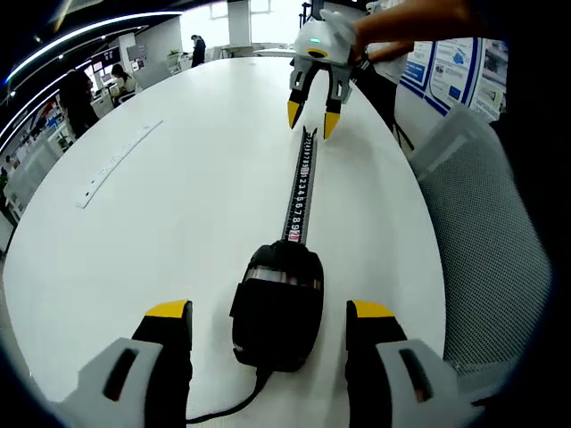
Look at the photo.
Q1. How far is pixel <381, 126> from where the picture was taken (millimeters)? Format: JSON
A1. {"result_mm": 387}

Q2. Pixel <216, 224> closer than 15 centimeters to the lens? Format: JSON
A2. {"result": false}

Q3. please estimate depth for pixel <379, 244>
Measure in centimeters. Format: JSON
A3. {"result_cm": 19.2}

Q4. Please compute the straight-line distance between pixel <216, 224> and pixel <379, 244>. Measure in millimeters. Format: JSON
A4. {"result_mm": 186}

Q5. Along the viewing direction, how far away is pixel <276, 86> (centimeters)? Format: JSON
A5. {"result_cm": 53.6}

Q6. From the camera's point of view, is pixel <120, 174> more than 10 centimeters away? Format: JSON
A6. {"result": true}

